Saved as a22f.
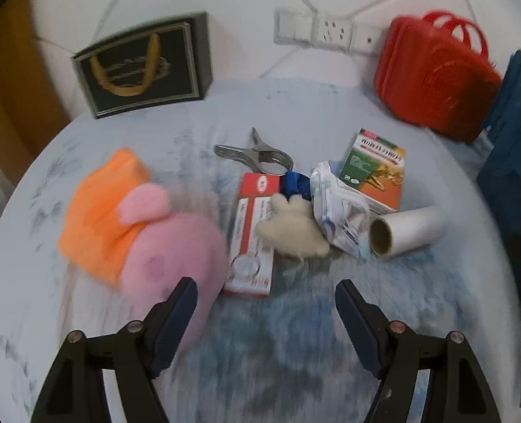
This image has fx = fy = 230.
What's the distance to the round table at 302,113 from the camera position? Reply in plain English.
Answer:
Around 362 mm.
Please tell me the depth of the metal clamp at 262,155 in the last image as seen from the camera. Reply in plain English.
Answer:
Close to 279 mm.
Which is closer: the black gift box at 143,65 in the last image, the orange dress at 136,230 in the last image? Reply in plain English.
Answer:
It looks like the orange dress is nearer.
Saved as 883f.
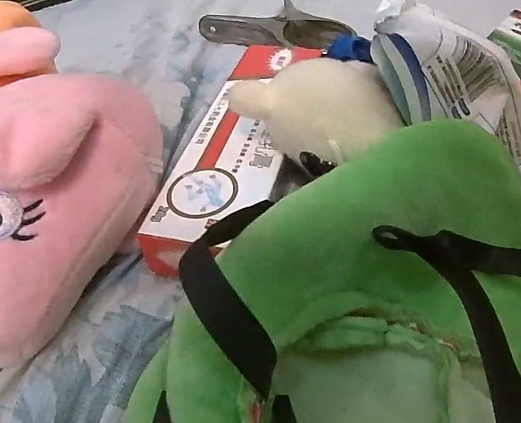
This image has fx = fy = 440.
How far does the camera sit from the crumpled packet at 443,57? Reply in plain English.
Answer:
The depth is 121 mm.
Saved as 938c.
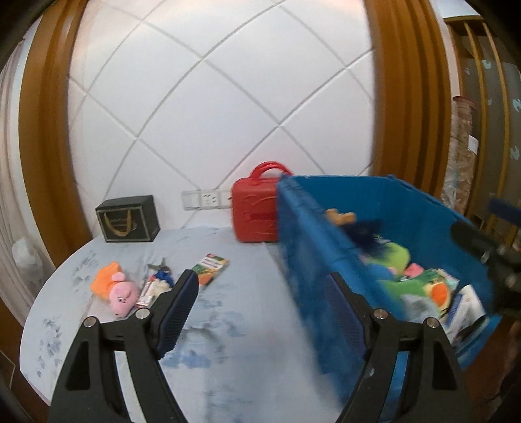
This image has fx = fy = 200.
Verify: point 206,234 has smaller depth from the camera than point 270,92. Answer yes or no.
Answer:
No
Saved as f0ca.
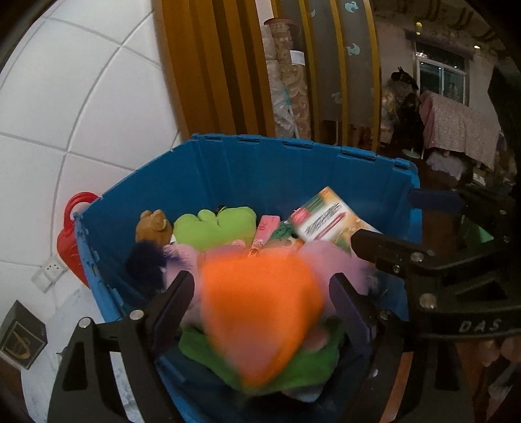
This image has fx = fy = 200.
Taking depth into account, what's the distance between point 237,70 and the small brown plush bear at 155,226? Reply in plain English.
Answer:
I get 675 mm.
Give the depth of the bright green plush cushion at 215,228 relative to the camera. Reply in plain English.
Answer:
The camera is 423 mm from the bright green plush cushion at 215,228.
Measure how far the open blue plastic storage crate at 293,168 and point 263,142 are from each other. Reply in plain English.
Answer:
Roughly 81 mm in a straight line.
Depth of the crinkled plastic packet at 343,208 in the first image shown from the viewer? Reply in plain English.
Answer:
The camera is 167 mm from the crinkled plastic packet at 343,208 in the first image shown.
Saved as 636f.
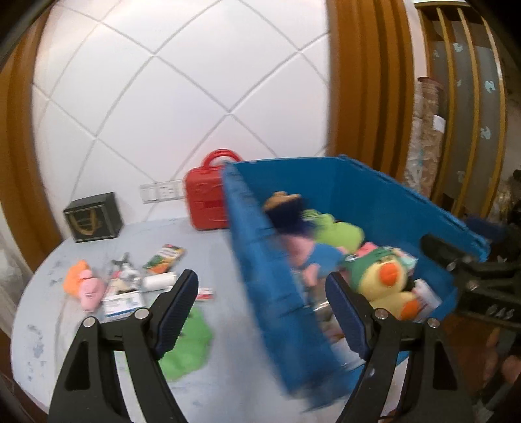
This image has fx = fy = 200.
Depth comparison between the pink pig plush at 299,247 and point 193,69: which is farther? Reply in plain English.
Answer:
Point 193,69, I'd say.
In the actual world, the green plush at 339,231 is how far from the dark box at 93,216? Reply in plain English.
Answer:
About 901 mm.
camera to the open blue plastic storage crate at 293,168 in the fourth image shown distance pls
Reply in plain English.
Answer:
I'd estimate 382 mm.
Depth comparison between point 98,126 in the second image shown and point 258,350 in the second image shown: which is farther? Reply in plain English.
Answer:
The farther one is point 98,126 in the second image shown.
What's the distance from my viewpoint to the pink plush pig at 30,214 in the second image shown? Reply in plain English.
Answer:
Depth: 113 mm.
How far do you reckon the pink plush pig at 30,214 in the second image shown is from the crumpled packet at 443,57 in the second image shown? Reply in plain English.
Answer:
Somewhere around 130 mm.
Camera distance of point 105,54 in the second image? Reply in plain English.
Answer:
Its depth is about 292 mm.
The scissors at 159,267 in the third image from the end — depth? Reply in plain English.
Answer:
597 mm.
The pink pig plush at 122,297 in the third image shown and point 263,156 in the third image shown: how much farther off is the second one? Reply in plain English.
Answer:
Something like 343 mm.
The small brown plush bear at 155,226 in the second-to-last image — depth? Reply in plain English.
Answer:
Around 372 mm.
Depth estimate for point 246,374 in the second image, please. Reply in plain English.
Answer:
Close to 91 mm.
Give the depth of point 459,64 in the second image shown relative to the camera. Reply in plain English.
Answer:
Maybe 123 mm.
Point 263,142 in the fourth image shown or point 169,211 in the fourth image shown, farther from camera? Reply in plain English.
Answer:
The farther one is point 169,211 in the fourth image shown.
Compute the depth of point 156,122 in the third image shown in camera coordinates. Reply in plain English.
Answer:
It's about 646 mm away.
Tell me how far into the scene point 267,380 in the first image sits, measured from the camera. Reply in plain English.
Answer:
I'd say 150 mm.
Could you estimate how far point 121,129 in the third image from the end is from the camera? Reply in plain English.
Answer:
632 mm.
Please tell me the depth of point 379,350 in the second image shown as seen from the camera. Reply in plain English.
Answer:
It's about 114 mm away.
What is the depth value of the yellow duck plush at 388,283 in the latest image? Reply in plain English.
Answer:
Roughly 286 mm.
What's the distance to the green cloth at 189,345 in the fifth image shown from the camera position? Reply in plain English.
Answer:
358 mm, roughly.
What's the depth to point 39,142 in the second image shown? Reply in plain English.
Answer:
Point 39,142 in the second image shown sits about 109 mm away.
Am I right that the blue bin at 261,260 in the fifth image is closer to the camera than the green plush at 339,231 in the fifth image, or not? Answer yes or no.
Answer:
Yes
